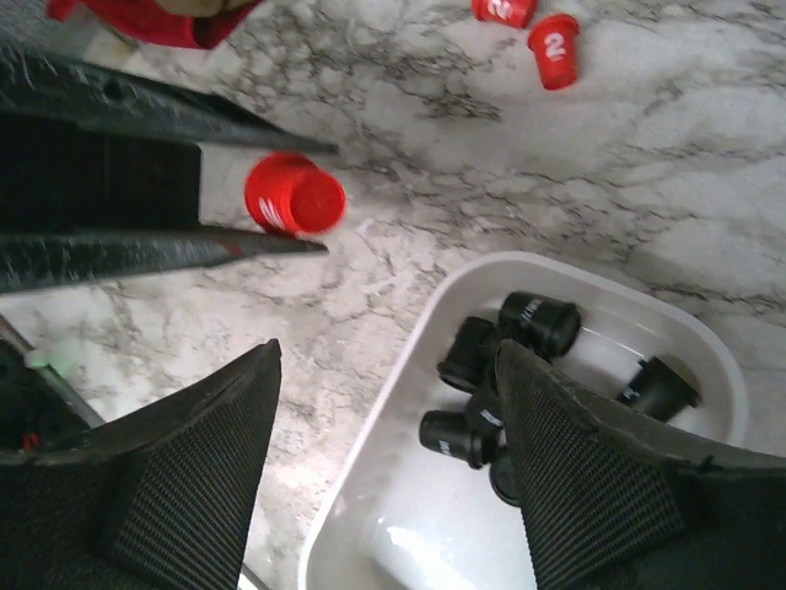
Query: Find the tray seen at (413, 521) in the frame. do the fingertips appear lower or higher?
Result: higher
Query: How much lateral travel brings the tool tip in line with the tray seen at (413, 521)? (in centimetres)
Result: 1.7 cm to the right
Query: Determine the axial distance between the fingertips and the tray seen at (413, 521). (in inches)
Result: about 0.3 in
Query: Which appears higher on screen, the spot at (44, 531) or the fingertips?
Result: the fingertips
